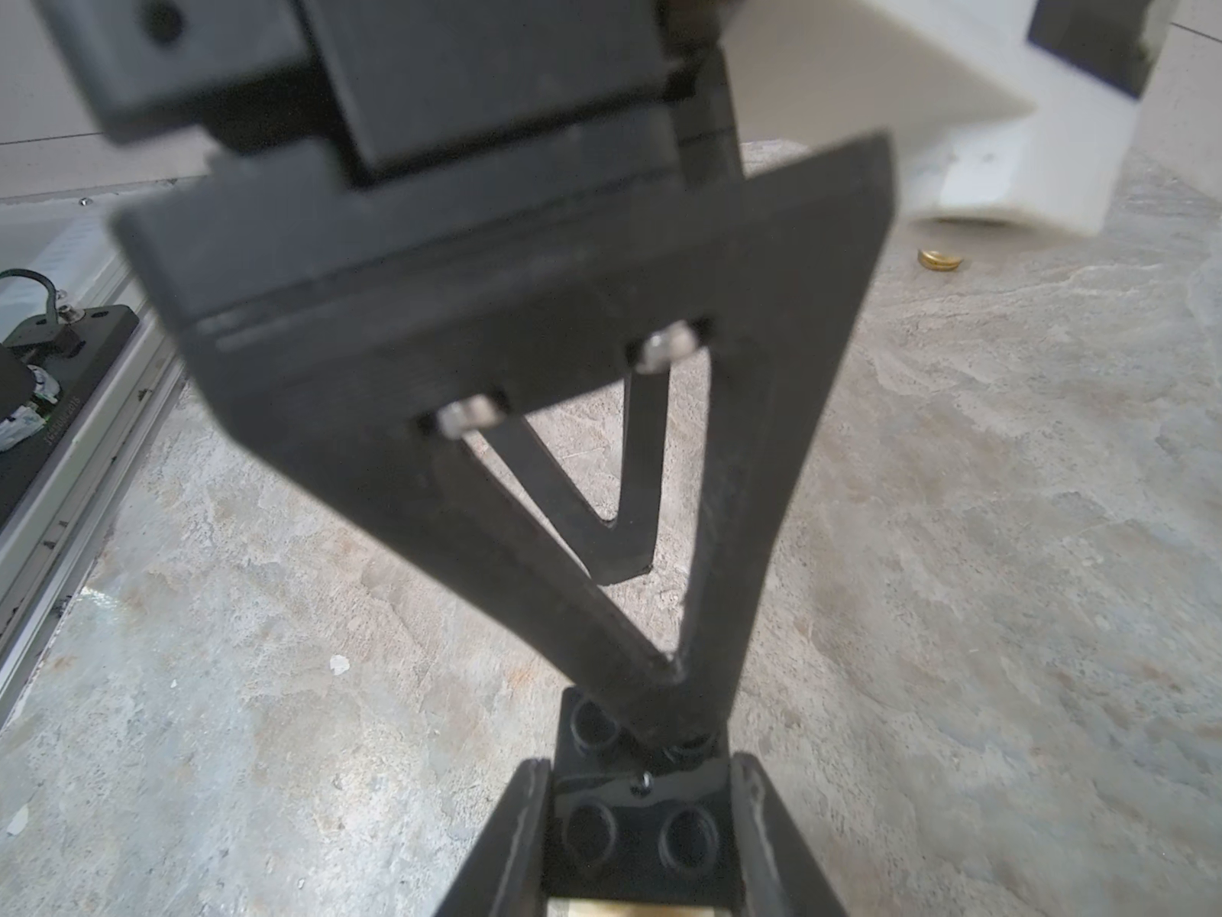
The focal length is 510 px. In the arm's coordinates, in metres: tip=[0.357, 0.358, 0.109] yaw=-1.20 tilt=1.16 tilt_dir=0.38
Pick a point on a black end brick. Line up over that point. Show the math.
Black end brick: pixel (636, 830)
Spot straight below the gripper: (635, 780)
Offset right in the picture: about 0.000 m
Offset up in the picture: about -0.010 m
Picture right, in the arm's axes = (cos(yaw), sin(yaw)) = (cos(-1.20), sin(-1.20)) = (0.362, -0.932)
Picture up, in the arm's axes = (-sin(yaw), cos(yaw)) = (0.932, 0.362)
Move = offset right * picture right + offset up * picture up = 0.000 * (0.362, -0.932) + (-0.010) * (0.932, 0.362) = (-0.009, -0.004) m
Goal = tip + move = (0.357, 0.358) + (-0.009, -0.004) = (0.348, 0.354) m
Length of the move = sqrt((-0.009)^2 + (-0.004)^2) = 0.010 m
Lined up to begin with (within 0.02 m)? 0.010 < 0.02, so yes
